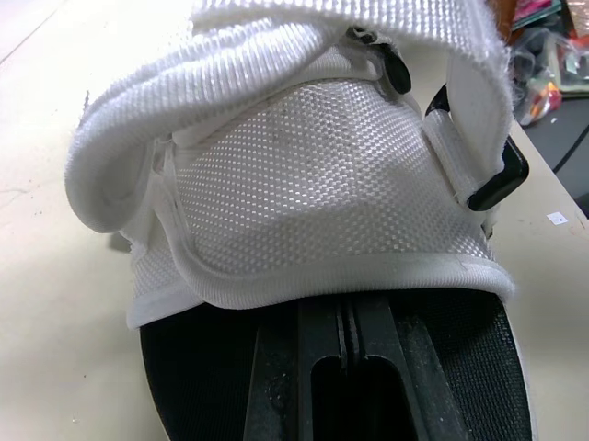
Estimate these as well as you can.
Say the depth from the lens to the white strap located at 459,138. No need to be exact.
85 mm
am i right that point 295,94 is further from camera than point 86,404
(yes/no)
no
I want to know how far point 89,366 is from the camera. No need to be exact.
117 mm
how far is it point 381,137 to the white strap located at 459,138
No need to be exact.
20 mm
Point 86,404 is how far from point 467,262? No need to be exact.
116 mm
